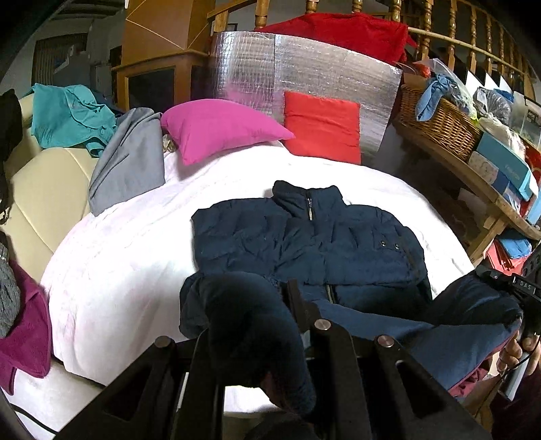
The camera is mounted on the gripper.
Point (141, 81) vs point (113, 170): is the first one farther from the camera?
Yes
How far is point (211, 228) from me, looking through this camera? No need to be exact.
38cm
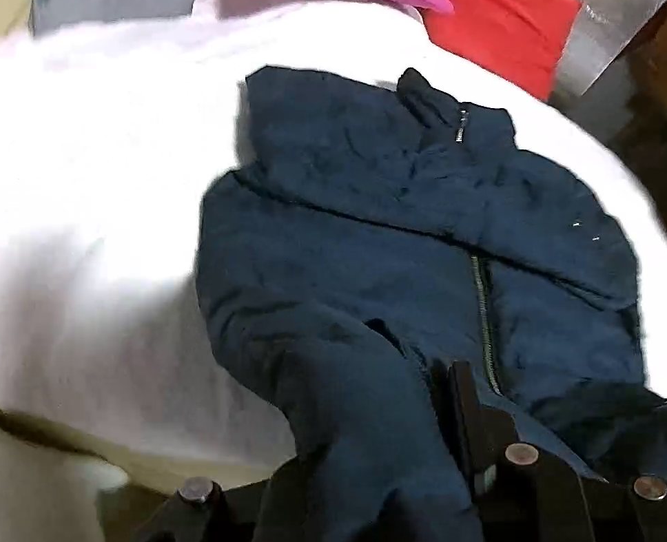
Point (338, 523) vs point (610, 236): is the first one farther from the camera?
No
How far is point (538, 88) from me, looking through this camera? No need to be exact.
91cm
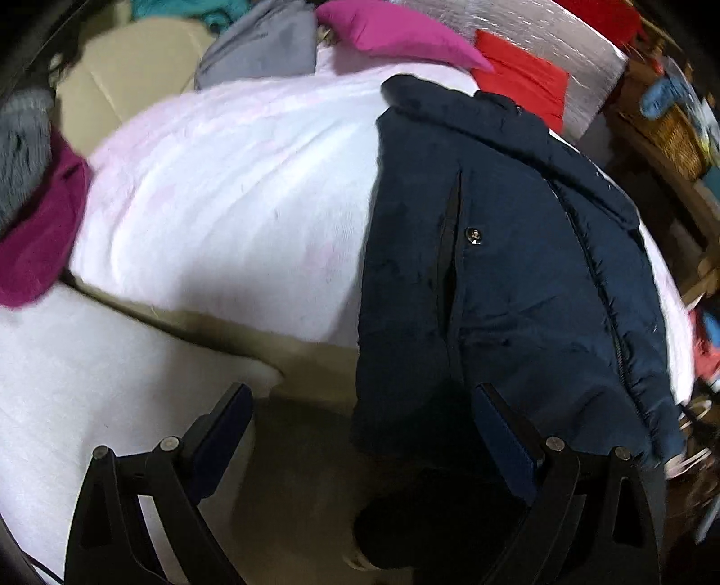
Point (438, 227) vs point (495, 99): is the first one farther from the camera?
No
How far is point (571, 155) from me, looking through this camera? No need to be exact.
31cm
